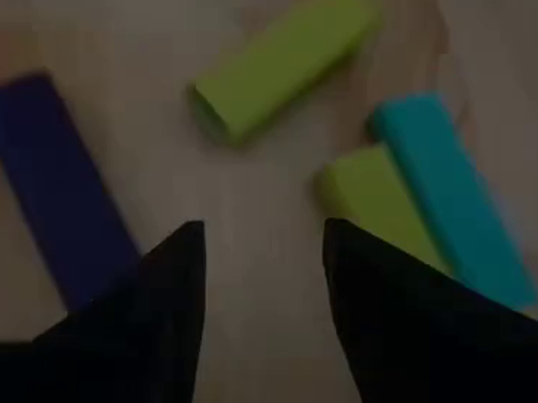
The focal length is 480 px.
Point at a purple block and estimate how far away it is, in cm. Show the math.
Location: (50, 189)
Edge pixels: (19, 204), (95, 166)
Apparent size = √((95 - 19)² + (204 - 166)²) = 85 px
Real size ≈ 2.4 cm
Depth = focal length · real size / apparent size = 480 · 2.4 / 85 = 13.6 cm
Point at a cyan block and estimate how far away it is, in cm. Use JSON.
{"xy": [453, 196], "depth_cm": 15.3}
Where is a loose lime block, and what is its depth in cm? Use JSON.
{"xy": [281, 60], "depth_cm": 16.4}
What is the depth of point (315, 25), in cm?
17.2
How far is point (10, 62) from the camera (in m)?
0.166
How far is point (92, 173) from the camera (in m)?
0.143
